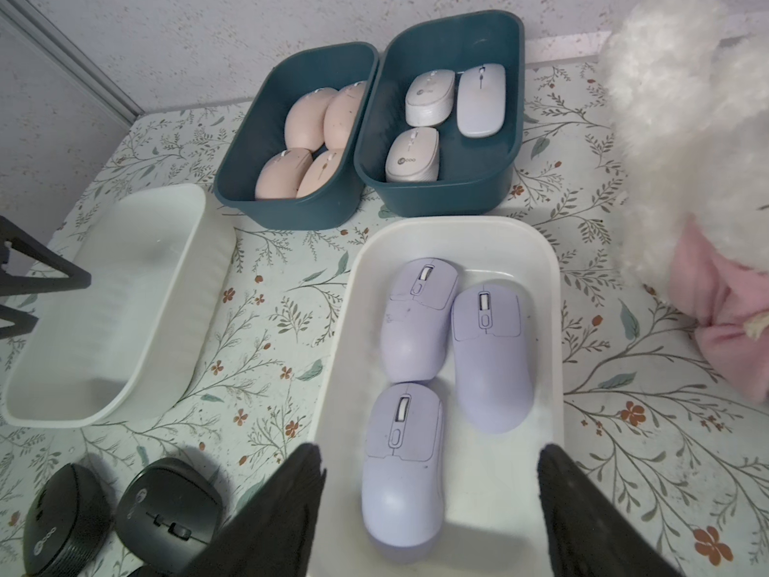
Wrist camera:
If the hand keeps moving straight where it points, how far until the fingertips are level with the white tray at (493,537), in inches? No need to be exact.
3in.

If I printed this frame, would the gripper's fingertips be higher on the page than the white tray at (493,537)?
Yes.

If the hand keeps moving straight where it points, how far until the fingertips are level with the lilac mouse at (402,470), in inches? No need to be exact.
3in.

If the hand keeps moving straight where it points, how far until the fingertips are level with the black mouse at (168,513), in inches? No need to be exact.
4in.

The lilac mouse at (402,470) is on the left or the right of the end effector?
Left.

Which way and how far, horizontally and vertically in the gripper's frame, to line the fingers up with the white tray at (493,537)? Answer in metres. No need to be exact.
0.04m to the right, then 0.17m down.

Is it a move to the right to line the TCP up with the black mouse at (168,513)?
No.

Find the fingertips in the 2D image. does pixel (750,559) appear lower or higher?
Lower.

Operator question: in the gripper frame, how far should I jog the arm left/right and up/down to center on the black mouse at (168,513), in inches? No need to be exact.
8in to the left, then 7in down.

